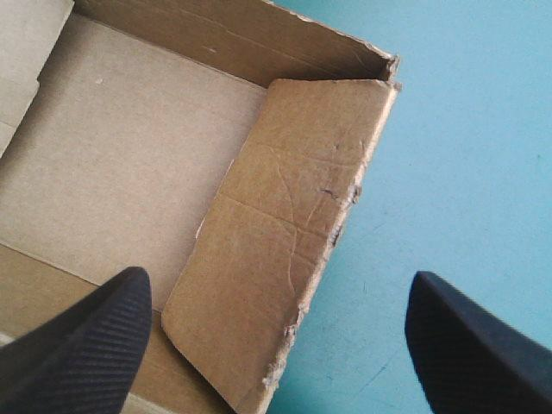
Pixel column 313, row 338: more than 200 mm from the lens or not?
yep
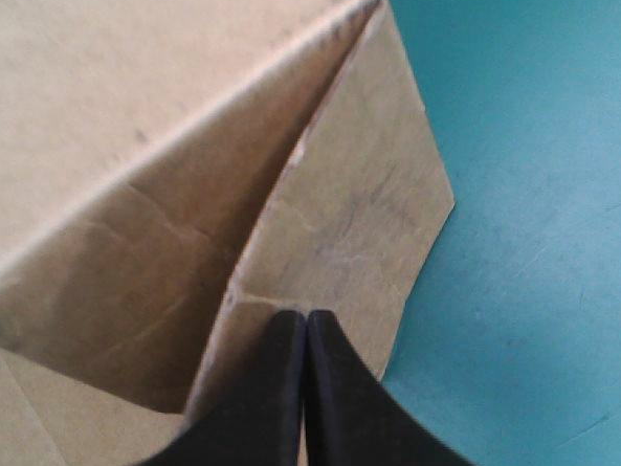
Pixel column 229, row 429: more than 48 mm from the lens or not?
yep
